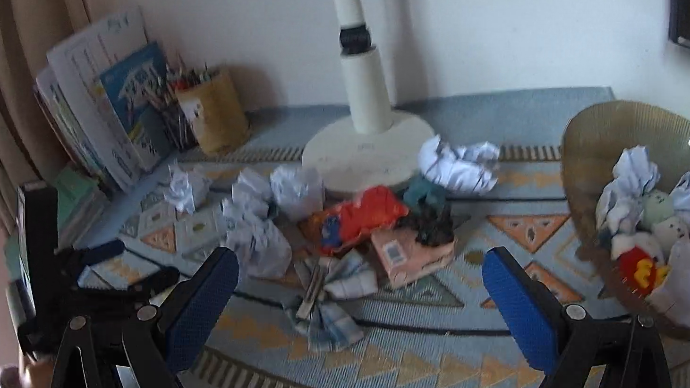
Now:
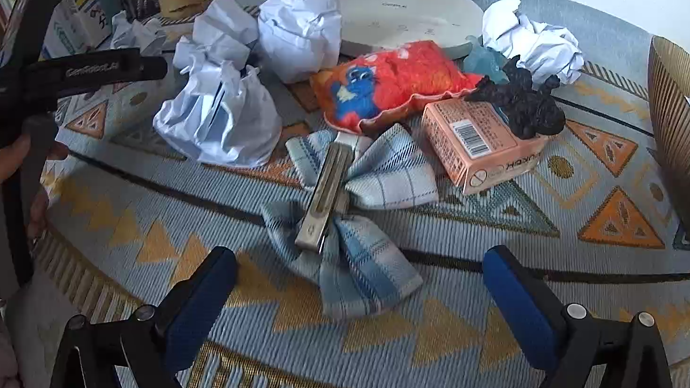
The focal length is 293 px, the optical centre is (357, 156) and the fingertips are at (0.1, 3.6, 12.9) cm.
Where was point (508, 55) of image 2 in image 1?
[437, 182]
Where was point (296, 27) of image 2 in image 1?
[293, 191]
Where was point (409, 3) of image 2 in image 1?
[377, 141]
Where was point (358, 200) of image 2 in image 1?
[331, 294]
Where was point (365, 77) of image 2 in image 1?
[334, 221]
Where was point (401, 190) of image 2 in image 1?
[354, 288]
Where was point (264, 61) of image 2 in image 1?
[278, 208]
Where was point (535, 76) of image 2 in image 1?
[461, 192]
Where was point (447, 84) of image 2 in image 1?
[384, 218]
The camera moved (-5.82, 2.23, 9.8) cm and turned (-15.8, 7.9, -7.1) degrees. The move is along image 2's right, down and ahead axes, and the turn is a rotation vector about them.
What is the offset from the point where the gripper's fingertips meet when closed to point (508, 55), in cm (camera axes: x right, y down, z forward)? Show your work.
In image 1: (437, 182)
Lens distortion: too large to triangulate
Estimated depth ~ 15.8 cm
Right of the camera ~ 9.5 cm
Down from the camera ~ -6.3 cm
From the fingertips = (right, down, depth) - fingertips = (9.5, -6.3, 15.8) - (0.1, 3.6, 12.9) = (9.4, -9.9, 2.9) cm
Between the fingers? no
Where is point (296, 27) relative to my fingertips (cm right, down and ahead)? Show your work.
In image 1: (293, 191)
Lens distortion: too large to triangulate
Estimated depth ~ 14.3 cm
Right of the camera ~ -3.3 cm
Down from the camera ~ -6.9 cm
From the fingertips = (right, down, depth) - fingertips = (-3.3, -6.9, 14.3) - (0.1, 3.6, 12.9) = (-3.4, -10.5, 1.4) cm
Between the fingers? no
